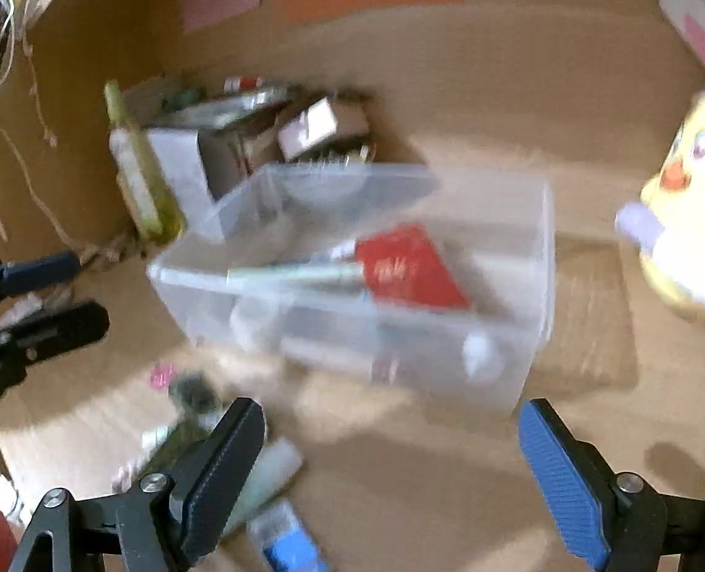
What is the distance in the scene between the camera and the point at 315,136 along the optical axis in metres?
0.364

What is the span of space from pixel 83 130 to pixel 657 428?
687mm

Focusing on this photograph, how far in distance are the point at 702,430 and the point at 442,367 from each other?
0.178 meters

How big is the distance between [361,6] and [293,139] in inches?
6.39

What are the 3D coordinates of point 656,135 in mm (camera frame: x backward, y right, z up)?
(-250, 274, 146)

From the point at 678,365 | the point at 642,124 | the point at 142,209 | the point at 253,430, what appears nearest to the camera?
the point at 253,430

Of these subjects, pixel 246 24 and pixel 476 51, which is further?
pixel 246 24

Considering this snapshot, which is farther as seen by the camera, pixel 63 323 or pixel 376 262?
pixel 376 262

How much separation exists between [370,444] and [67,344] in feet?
0.541

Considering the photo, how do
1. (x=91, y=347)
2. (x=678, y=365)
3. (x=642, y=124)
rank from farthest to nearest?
(x=91, y=347), (x=642, y=124), (x=678, y=365)

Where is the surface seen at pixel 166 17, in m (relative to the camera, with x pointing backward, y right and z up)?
(-0.422, -0.291, 0.406)

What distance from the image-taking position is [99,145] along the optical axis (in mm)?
440

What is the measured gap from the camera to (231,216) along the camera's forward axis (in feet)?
1.031

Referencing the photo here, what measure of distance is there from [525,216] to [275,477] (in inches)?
9.94

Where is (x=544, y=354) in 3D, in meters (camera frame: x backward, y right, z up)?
(-0.226, 0.125, -0.044)

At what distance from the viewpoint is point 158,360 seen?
289 millimetres

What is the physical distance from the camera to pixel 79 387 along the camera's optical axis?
280mm

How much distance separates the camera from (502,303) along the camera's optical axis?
268 millimetres

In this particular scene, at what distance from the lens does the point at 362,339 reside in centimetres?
20.4

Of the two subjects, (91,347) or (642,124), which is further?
(91,347)

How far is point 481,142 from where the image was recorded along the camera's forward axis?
14.08 inches

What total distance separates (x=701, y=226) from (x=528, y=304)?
0.468ft

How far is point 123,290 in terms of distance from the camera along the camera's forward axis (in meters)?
0.387
